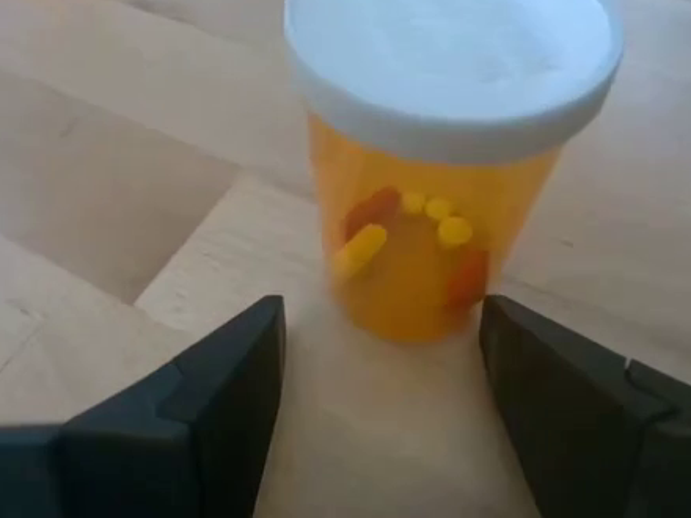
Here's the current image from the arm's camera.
Q1. To aim at the white cap, where should the TCP go, across and up or down? Report lengths in centimetres. No need to be exact. Tell me briefly.
A1. I'd say 0 cm to the right and 6 cm up.

